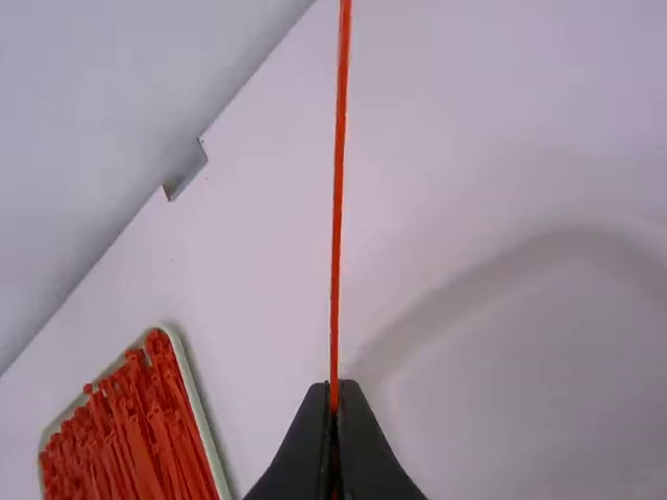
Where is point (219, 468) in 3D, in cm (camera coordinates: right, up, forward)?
(-8.9, -16.4, 31.1)

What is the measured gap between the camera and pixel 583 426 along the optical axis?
0.642 ft

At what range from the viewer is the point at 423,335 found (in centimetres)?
24.3

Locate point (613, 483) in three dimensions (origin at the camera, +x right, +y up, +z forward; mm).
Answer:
(127, -105, 185)

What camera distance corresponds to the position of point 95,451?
1.244ft

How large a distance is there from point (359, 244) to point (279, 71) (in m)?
0.181

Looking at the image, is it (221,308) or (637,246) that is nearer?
(637,246)

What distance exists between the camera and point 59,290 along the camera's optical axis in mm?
508

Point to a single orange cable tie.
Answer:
[338, 208]

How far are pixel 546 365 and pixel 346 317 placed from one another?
125 mm

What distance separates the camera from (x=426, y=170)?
265 millimetres

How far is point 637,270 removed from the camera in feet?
0.621

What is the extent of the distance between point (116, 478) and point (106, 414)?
0.061 m

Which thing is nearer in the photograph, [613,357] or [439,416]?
[613,357]

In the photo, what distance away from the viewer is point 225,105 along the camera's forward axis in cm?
41.0

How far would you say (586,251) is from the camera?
0.203 metres

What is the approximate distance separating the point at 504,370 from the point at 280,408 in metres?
0.161

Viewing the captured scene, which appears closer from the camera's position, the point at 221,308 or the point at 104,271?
the point at 221,308
